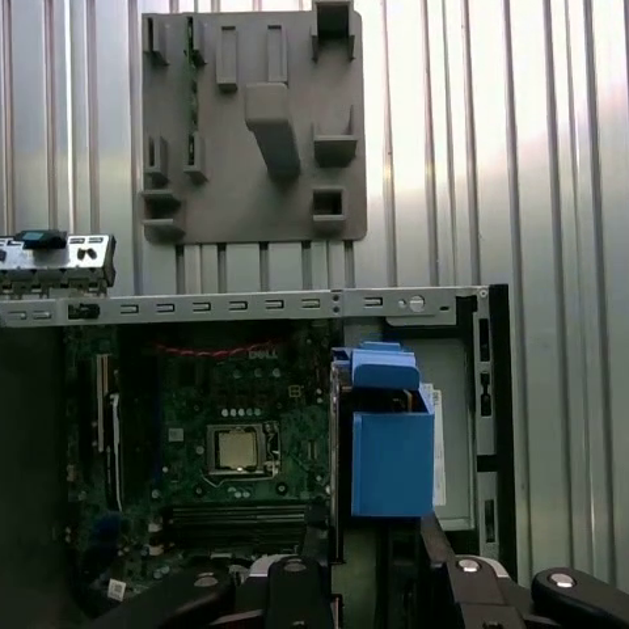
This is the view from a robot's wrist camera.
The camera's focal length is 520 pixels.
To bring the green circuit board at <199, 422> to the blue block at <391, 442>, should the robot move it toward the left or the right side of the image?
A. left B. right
B
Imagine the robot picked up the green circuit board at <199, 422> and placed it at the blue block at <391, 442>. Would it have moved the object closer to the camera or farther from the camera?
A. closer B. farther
A
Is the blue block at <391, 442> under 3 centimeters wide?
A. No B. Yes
B
